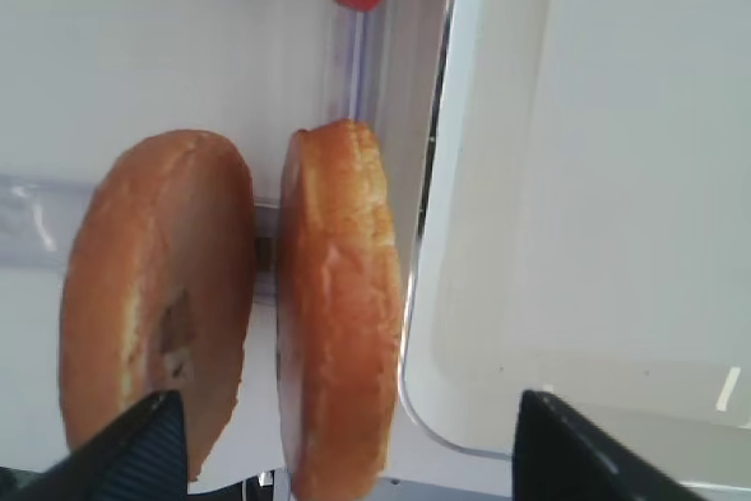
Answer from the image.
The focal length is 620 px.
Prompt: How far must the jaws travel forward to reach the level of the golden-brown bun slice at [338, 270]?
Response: 0.9 centimetres.

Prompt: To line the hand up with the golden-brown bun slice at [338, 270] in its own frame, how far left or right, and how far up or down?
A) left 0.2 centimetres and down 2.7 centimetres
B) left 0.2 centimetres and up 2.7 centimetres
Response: B

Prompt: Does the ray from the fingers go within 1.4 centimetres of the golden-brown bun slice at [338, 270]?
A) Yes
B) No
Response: B

